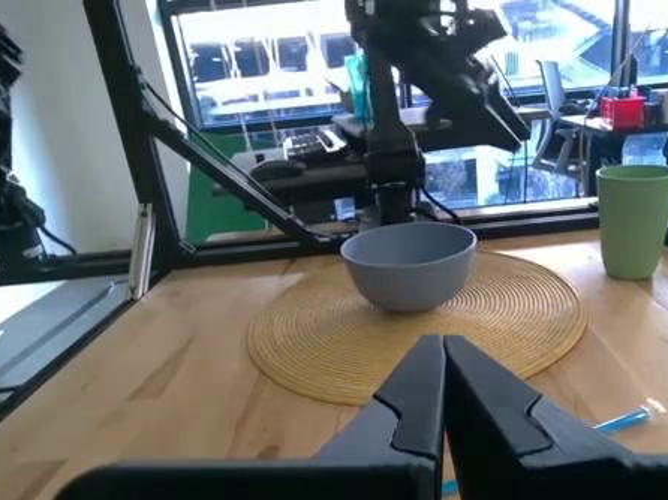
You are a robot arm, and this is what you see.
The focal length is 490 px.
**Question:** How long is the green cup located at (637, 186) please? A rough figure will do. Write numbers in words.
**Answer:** One hundred thirty-six millimetres

